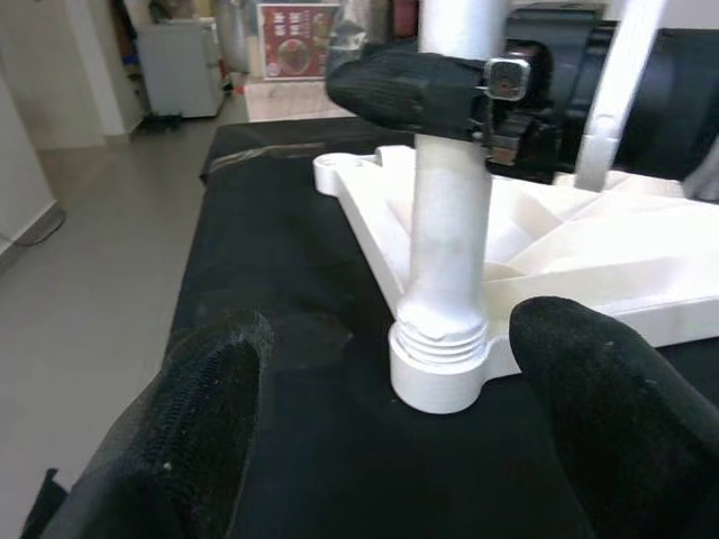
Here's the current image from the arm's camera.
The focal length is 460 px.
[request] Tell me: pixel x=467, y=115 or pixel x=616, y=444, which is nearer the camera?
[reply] It's pixel x=616, y=444.
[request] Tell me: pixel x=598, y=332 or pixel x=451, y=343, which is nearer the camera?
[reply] It's pixel x=598, y=332.
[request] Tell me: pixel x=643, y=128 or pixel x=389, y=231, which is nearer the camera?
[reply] It's pixel x=643, y=128.
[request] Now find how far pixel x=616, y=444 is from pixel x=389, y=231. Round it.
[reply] Around 31 cm.
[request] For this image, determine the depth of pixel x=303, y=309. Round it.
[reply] I'd say 35 cm.
